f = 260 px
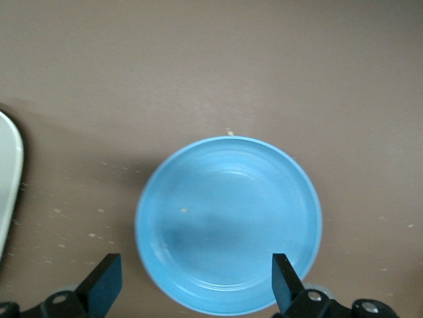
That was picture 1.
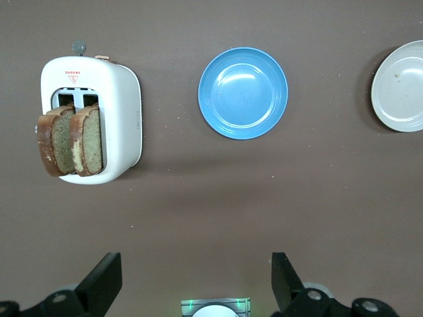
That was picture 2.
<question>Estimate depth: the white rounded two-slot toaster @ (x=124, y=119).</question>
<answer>18.3 inches</answer>
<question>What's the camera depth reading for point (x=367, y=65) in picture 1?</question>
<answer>11.6 inches</answer>
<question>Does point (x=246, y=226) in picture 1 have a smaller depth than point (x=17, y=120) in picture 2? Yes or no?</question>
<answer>yes</answer>
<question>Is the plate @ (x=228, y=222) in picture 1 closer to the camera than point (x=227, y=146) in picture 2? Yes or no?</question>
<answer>yes</answer>
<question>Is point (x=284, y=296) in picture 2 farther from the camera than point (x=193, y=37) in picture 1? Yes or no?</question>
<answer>no</answer>
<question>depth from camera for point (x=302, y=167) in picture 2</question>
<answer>24.9 inches</answer>
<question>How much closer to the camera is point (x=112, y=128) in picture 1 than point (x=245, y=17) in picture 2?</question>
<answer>10.5 inches</answer>
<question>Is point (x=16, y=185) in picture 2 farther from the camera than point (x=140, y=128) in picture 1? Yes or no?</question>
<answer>yes</answer>
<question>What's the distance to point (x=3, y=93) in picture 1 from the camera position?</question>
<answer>10.6 inches</answer>
